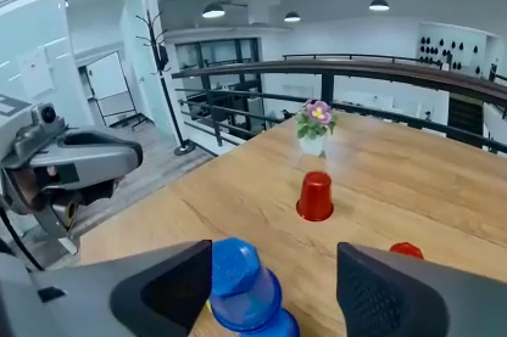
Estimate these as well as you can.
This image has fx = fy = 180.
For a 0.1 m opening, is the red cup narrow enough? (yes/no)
yes

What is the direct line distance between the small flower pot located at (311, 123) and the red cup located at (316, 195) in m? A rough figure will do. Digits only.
0.20

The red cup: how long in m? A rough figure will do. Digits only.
0.09

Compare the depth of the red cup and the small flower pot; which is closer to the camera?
red cup

